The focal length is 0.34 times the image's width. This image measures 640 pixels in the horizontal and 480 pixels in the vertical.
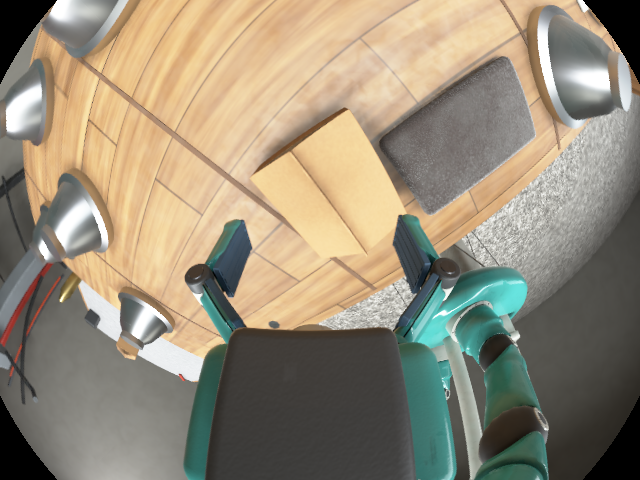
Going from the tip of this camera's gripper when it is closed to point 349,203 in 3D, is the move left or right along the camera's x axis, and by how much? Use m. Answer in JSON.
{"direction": "right", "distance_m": 0.037}

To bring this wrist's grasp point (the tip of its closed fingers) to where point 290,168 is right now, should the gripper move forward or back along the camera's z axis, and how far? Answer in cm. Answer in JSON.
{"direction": "forward", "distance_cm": 10.2}

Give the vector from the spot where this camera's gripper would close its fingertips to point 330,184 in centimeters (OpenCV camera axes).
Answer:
(1.2, -6.0, 11.3)

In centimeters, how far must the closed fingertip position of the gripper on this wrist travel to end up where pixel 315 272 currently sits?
34.2

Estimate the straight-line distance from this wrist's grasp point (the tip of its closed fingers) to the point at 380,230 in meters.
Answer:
0.186

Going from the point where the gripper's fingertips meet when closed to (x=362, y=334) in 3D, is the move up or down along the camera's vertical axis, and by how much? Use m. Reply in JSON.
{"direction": "down", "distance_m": 0.022}

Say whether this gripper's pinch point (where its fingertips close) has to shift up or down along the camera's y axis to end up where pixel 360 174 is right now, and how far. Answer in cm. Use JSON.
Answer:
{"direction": "up", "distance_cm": 7.6}

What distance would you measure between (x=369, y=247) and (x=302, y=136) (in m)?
0.180

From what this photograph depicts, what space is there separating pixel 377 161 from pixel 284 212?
5.82 inches

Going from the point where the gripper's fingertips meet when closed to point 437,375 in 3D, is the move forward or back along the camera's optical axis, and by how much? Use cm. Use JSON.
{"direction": "back", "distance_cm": 9.3}

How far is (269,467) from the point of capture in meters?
0.017

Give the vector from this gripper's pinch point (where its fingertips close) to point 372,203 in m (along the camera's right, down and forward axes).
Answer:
(0.070, -0.043, 0.143)

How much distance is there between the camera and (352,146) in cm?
23.9

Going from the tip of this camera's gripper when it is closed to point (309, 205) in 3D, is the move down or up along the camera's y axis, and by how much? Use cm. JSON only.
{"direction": "up", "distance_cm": 3.9}

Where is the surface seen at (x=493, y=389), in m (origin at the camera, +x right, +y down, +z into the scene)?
(0.277, 0.239, 0.201)

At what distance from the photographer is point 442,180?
0.295 m

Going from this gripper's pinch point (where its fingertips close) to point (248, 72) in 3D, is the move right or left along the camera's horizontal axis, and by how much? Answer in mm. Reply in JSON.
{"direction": "left", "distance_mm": 102}

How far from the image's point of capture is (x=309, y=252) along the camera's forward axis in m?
0.432

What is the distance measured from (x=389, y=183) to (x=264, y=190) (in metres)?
0.172

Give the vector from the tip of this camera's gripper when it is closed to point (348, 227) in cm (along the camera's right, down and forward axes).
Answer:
(3.6, -1.1, 14.1)
